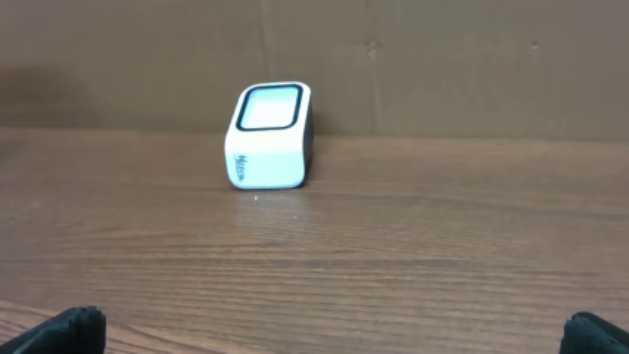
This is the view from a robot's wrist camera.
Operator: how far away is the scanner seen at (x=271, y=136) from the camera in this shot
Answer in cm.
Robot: 52.6
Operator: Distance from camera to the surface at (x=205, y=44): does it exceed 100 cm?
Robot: no
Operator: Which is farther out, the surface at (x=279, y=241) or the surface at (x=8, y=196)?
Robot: surface at (x=8, y=196)
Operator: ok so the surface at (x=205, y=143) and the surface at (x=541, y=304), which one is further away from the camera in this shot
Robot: surface at (x=205, y=143)
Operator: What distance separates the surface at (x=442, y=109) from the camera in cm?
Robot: 60.5
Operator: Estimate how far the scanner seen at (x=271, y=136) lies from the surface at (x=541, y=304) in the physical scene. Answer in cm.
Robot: 31.2
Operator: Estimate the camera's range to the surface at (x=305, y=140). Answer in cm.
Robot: 54.4
